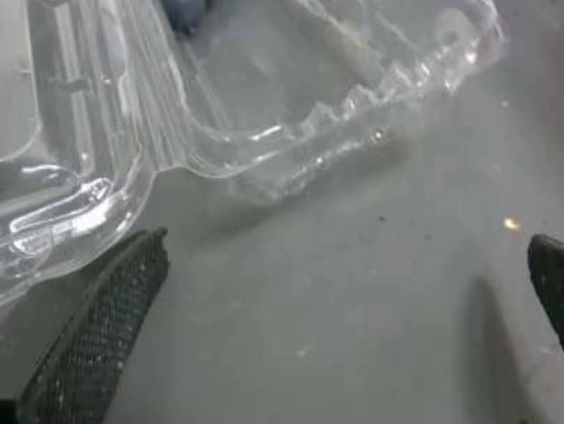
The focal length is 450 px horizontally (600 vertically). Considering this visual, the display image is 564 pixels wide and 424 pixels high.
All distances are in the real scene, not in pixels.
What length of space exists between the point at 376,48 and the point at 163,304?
0.134 m

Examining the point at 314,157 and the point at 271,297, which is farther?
the point at 314,157

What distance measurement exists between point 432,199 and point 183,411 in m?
0.094

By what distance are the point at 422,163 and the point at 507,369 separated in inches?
2.48

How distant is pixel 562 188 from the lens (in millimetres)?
160

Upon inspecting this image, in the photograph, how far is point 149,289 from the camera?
111 millimetres

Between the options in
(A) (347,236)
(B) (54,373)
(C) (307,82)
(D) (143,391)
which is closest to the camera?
(B) (54,373)

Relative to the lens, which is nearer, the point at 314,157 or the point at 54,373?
the point at 54,373

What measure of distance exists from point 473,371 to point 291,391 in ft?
0.158

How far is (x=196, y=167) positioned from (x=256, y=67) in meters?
0.056

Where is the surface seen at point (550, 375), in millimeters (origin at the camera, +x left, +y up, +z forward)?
(-72, -33, 115)

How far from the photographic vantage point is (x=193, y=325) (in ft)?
0.366

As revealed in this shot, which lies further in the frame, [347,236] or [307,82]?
[307,82]

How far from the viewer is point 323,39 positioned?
7.84 inches

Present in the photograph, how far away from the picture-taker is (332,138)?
16.0 centimetres

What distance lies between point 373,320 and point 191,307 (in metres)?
0.048

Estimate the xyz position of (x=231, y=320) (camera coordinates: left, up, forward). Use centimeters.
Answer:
(1.2, -2.1, 11.4)

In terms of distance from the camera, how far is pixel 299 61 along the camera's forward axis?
187 mm

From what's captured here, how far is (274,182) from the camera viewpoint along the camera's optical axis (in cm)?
14.4

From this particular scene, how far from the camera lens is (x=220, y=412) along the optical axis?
10.0 cm

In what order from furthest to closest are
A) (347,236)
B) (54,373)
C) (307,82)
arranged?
(307,82) → (347,236) → (54,373)

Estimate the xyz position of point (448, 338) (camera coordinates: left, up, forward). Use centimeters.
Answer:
(-4.5, -2.6, 11.8)

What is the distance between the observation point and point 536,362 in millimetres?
116
